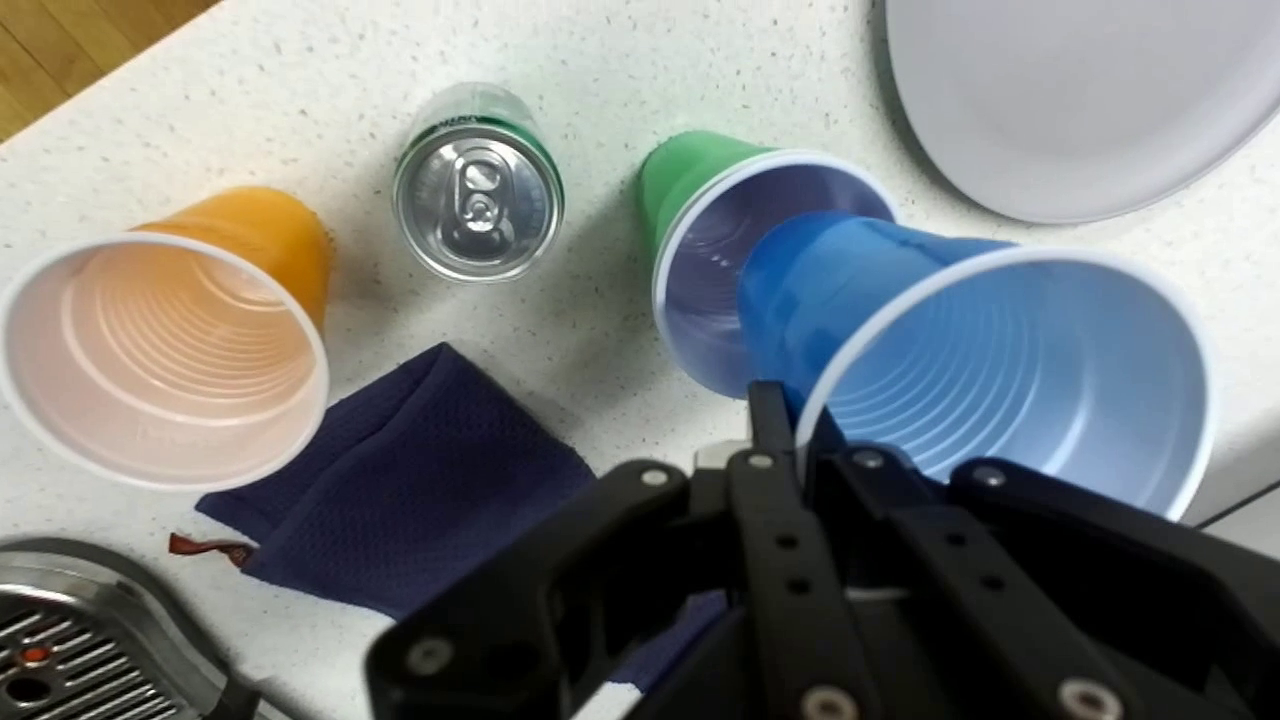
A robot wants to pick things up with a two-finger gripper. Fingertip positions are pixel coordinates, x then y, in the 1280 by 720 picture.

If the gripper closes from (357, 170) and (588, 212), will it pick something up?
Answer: Yes

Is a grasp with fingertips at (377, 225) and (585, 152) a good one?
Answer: Yes

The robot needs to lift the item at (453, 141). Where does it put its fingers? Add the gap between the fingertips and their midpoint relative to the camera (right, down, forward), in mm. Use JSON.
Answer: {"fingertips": [[367, 179], [585, 185]], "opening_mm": 75, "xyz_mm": [-58, -63, 259]}

